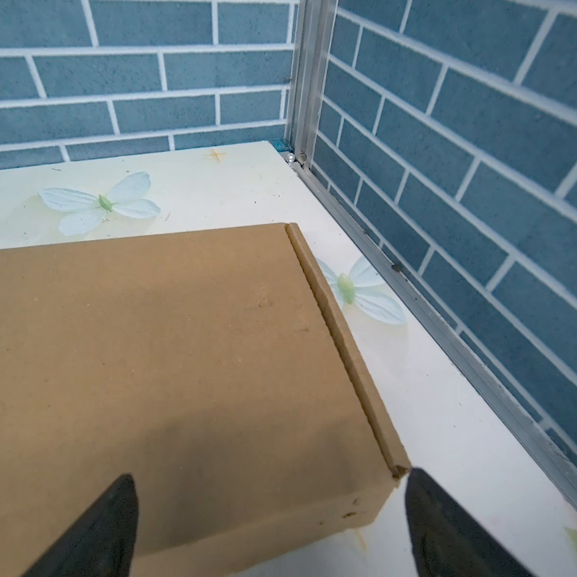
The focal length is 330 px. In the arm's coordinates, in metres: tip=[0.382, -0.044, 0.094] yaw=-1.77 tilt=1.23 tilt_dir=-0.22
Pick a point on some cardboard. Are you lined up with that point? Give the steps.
Cardboard: pixel (3, 377)
Going straight down, the gripper lands at: (257, 519)
Gap right in the picture: about -0.113 m
Gap up in the picture: about 0.050 m
Picture right, in the arm's axes = (cos(yaw), sin(yaw)) = (cos(-1.77), sin(-1.77)) = (-0.198, -0.980)
Picture up, in the arm's axes = (-sin(yaw), cos(yaw)) = (0.980, -0.198)
Move = gap right * picture right + gap up * picture up = -0.113 * (-0.198, -0.980) + 0.050 * (0.980, -0.198) = (0.071, 0.101) m
Goal = tip + move = (0.382, -0.044) + (0.071, 0.101) = (0.453, 0.057) m
Length of the move = sqrt(0.071^2 + 0.101^2) = 0.123 m
Lined up (within 0.02 m)? 0.123 >= 0.02, so no
